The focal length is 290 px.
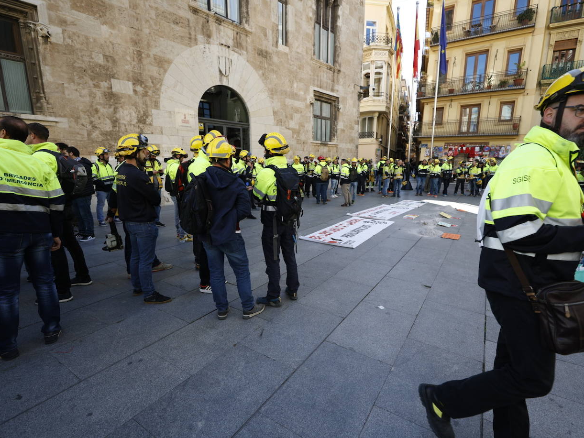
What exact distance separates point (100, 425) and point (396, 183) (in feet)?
47.9

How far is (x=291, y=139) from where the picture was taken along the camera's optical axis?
52.7 ft

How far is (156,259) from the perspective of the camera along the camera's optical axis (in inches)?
199

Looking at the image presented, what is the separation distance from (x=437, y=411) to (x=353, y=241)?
15.8 ft

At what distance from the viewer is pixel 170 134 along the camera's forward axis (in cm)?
1127

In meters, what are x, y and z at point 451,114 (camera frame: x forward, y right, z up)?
(25.98, 14.52, 9.55)

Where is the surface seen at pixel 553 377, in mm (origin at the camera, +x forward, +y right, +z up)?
(1425, 1325, -799)

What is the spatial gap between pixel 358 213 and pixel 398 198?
18.2ft

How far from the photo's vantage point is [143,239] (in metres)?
3.77

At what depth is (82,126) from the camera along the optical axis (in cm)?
924

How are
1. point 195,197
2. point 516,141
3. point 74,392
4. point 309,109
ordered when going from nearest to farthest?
point 74,392
point 195,197
point 309,109
point 516,141

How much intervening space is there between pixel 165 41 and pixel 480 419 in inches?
513

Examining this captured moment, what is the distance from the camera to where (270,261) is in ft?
12.1

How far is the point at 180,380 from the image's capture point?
2495 millimetres

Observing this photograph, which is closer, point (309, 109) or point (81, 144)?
point (81, 144)

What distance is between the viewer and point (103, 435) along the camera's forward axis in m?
2.02

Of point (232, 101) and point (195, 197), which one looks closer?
point (195, 197)

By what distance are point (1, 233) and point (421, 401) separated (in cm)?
376

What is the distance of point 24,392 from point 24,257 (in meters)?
1.23

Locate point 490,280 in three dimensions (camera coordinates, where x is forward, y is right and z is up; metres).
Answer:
(1.57, 1.10, -0.34)

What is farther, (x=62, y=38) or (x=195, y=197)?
(x=62, y=38)

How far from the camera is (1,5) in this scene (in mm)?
7761

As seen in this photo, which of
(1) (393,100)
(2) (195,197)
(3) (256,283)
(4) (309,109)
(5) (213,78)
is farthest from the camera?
(1) (393,100)
